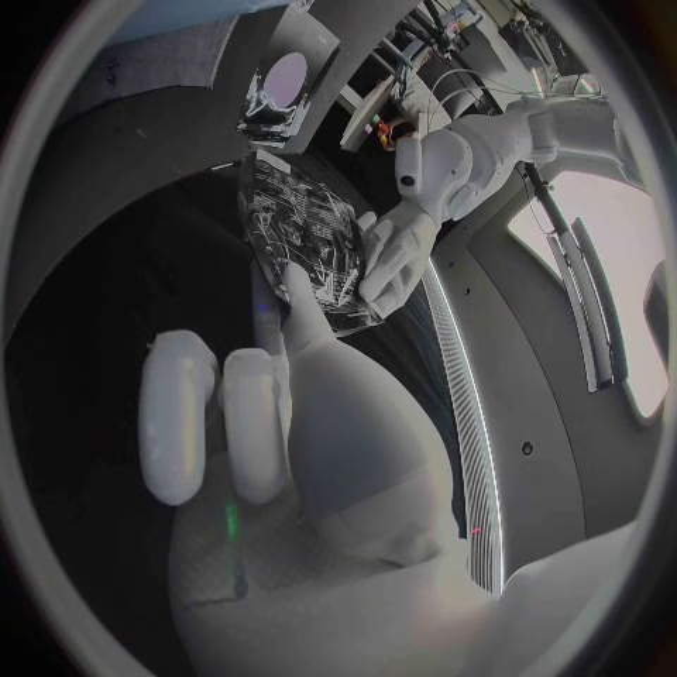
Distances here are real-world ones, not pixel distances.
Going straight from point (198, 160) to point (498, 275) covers 246.2 cm.
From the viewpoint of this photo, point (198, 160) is 17.1 cm away.
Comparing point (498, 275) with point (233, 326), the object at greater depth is point (498, 275).
